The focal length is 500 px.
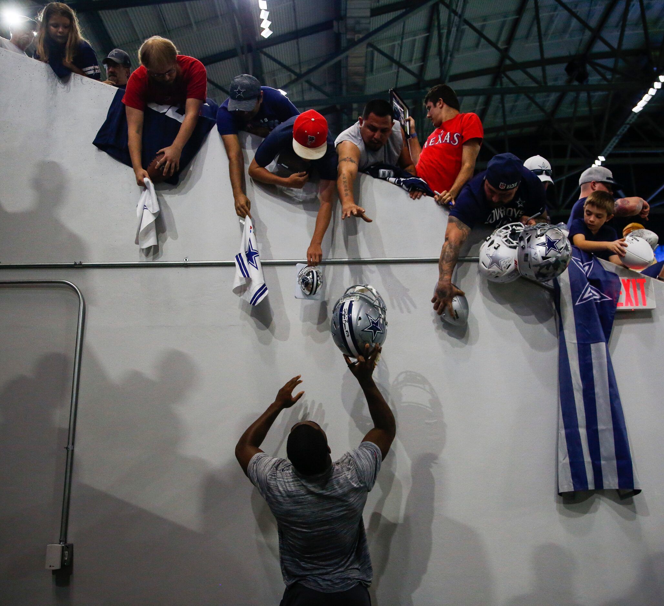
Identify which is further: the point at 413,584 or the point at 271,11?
the point at 271,11

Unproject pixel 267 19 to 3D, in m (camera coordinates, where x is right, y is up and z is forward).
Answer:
(-0.77, 3.40, 6.03)

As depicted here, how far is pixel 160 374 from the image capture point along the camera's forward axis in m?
3.09

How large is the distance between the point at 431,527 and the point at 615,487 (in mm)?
1085

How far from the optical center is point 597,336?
10.2 ft

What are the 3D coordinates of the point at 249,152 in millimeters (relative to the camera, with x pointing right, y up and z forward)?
(-553, 1002, 3355)

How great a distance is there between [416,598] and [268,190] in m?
2.62

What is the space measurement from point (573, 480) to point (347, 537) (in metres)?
1.51

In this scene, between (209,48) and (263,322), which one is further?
(209,48)

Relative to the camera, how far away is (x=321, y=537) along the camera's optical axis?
2.16m

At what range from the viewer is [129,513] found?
291 centimetres

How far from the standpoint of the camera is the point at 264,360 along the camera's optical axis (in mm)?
3127

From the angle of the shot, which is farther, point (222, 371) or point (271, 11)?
point (271, 11)

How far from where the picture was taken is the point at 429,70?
843cm

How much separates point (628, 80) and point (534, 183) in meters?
7.83

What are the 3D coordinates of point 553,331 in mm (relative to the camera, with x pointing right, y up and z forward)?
(1419, -183, 3219)

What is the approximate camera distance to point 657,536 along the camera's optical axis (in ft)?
9.69

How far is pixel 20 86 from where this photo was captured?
11.1 feet

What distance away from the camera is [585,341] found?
3100mm

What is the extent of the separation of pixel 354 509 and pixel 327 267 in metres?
1.55

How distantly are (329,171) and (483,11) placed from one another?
5.80 meters
